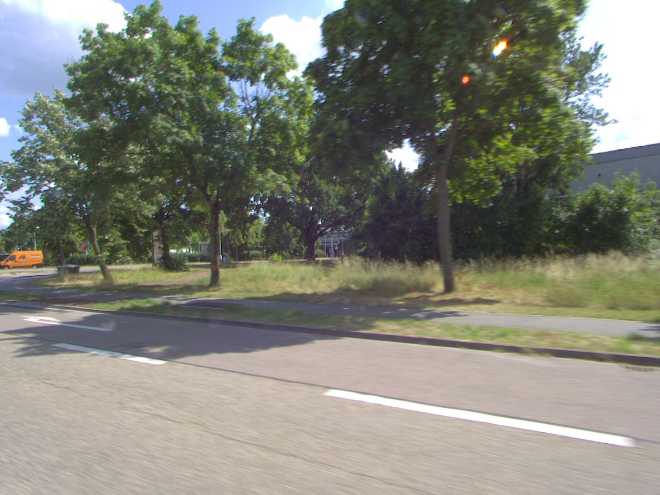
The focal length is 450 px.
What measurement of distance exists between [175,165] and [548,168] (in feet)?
75.7

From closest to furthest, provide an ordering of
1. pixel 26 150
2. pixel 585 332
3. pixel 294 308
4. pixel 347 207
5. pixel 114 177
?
pixel 585 332 < pixel 294 308 < pixel 114 177 < pixel 26 150 < pixel 347 207

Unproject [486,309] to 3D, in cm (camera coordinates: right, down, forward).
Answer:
(409, 155, 1159)

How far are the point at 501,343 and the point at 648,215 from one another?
22.2m

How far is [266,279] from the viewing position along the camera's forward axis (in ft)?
63.9

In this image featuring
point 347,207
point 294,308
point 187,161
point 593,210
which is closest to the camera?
point 294,308

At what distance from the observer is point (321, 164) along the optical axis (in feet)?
40.5

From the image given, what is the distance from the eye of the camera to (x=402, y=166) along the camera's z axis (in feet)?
106

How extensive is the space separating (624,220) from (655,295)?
16.0 meters

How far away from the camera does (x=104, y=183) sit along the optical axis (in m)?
19.9

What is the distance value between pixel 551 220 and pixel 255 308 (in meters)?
21.9

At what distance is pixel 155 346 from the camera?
26.7 ft

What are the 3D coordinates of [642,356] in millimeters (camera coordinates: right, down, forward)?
(4632, 1553, 6536)

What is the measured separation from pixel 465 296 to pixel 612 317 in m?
4.44

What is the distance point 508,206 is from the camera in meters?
28.9

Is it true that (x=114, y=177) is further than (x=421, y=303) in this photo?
Yes

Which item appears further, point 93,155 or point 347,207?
point 347,207

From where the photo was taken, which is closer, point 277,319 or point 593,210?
point 277,319

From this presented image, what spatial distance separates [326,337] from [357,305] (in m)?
4.17

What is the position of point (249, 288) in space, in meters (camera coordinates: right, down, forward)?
(-3.22, 1.57, 17.92)

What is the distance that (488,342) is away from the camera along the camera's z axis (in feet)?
25.5

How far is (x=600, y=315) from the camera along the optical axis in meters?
10.1

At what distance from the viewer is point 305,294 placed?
16015mm
